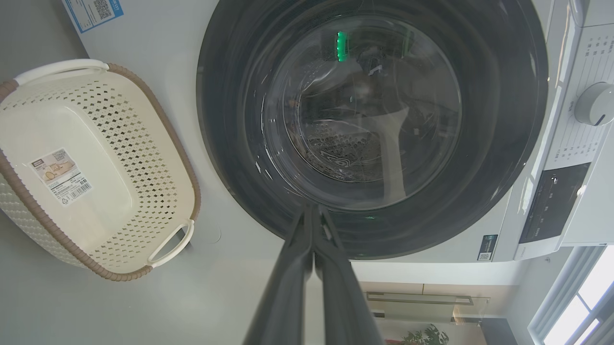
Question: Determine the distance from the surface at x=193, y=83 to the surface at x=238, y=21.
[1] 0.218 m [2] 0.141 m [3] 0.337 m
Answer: [2]

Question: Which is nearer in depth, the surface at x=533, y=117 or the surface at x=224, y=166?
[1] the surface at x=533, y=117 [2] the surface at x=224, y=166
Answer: [1]

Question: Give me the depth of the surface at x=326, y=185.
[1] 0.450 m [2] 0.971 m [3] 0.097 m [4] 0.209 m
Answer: [1]

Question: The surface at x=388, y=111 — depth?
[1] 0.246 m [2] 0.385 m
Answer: [2]

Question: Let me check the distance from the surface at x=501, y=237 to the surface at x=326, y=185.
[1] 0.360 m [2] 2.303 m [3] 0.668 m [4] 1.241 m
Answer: [1]

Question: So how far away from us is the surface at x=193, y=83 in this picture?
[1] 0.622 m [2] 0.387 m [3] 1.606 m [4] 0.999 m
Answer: [2]

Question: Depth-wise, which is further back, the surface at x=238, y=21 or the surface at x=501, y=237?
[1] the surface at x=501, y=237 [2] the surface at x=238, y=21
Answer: [1]

